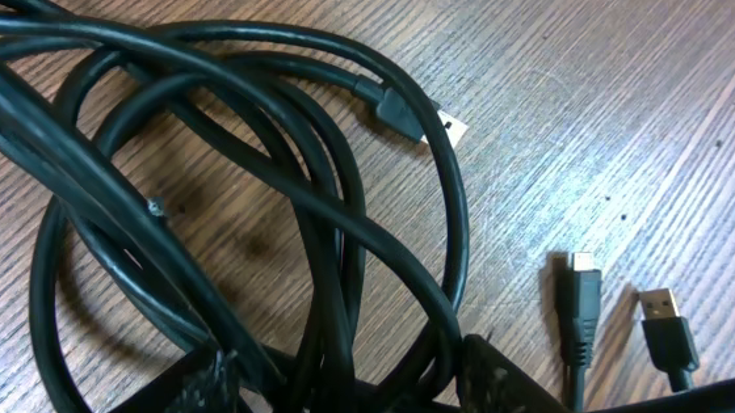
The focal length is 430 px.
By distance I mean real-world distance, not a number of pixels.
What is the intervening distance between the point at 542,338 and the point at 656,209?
0.083 metres

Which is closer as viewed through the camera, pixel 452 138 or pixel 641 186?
pixel 452 138

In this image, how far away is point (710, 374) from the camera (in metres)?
0.202

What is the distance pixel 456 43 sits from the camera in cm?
15.9

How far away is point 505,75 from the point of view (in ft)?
0.546

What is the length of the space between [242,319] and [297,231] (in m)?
0.032

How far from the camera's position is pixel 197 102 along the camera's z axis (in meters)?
0.127

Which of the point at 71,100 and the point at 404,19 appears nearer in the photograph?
the point at 71,100

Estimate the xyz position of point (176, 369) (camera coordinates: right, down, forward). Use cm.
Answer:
(-3.3, 2.8, 7.2)

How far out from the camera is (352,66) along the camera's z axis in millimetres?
145

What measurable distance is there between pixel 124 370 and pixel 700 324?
0.238 meters

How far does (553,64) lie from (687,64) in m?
0.080

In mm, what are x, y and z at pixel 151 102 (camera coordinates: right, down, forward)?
(-58, -28, 112)

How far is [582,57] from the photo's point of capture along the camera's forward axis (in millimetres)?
180

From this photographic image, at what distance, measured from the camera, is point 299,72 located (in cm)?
13.5

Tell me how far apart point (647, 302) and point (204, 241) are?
0.590 feet

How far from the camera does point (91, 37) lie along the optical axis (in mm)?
102

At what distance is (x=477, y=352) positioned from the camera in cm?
8.5

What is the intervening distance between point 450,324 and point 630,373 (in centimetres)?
13.1

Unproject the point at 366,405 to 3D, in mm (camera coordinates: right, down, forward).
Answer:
(0, 52, 111)

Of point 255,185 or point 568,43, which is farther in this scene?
point 568,43

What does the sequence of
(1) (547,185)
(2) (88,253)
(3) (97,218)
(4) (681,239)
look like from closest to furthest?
(3) (97,218)
(2) (88,253)
(1) (547,185)
(4) (681,239)

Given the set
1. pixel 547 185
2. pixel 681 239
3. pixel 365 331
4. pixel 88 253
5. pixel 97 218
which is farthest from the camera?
pixel 681 239
